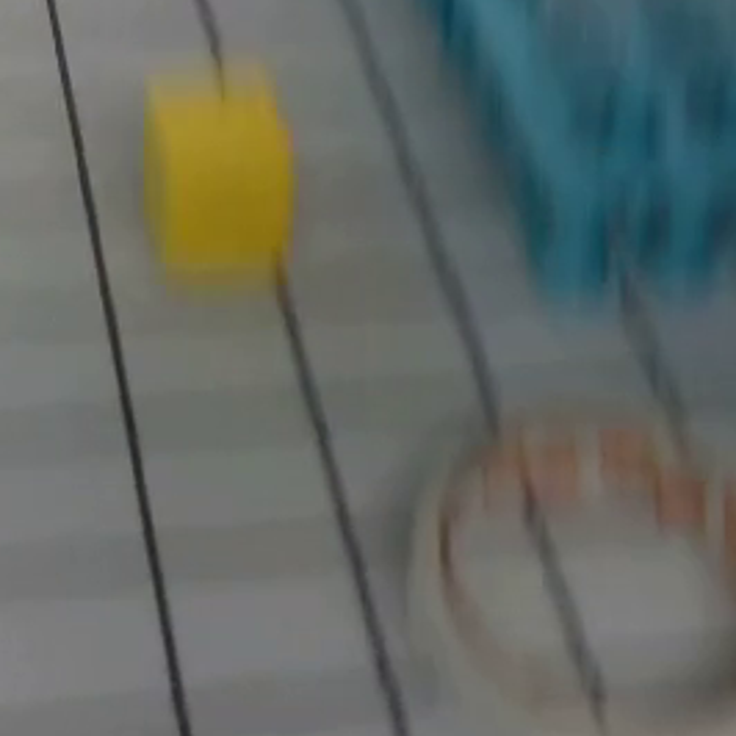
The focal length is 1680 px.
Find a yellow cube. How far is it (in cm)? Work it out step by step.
Location: (217, 131)
Edges: (148, 172), (291, 172)
Span in pixels = 291 - 148 = 143 px
Actual span ≈ 4.2 cm
Depth = focal length * actual span / span in pixels = 1680 * 4.2 / 143 = 49.3 cm
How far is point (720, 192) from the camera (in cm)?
47.8
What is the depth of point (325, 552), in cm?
43.7
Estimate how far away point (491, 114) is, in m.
0.546
